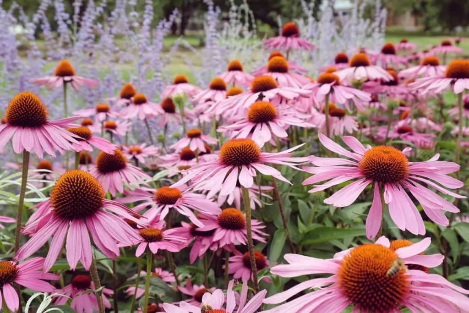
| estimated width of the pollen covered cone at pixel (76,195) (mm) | 33 |
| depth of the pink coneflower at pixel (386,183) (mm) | 429 |
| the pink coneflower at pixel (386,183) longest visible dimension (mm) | 104 |
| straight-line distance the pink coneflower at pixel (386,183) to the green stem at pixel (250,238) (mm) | 96 |
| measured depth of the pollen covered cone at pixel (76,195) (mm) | 414 |
